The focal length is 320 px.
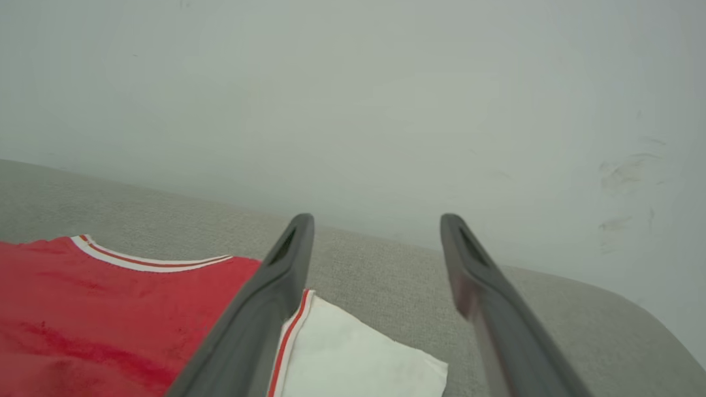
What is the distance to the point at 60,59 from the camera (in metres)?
0.62

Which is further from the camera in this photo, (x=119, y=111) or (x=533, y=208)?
(x=119, y=111)

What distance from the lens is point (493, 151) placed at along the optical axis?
504mm

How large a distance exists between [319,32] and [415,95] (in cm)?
17.4

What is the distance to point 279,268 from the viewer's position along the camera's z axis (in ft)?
0.28

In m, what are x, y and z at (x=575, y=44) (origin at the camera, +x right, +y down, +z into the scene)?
(0.310, -0.216, 0.423)

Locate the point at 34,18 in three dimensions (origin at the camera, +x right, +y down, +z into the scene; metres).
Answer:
(-0.592, -0.334, 0.594)

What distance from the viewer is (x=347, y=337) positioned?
0.824 ft

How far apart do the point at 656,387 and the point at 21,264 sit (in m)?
0.57

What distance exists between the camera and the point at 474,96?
0.48m

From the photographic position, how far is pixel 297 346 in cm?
24.0

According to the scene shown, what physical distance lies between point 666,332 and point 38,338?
1.902ft

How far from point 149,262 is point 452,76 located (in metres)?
0.45

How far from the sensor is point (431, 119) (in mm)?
507

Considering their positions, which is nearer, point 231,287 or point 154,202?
point 231,287

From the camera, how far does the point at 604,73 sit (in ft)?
1.40

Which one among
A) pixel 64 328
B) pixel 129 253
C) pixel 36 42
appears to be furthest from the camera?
pixel 36 42

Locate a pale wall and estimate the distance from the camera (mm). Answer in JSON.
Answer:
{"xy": [374, 71], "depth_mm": 498}
